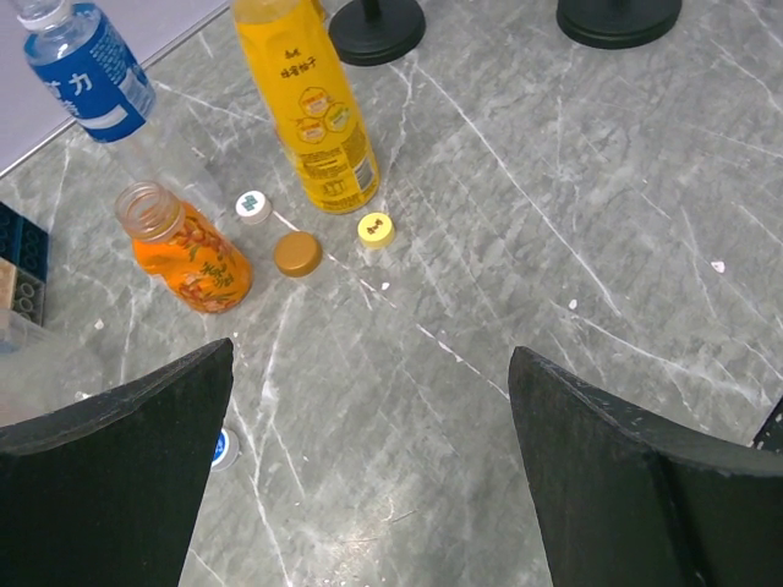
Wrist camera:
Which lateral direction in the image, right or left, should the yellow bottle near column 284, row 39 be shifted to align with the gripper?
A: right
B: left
A
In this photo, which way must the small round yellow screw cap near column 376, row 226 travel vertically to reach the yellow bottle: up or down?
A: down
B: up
B
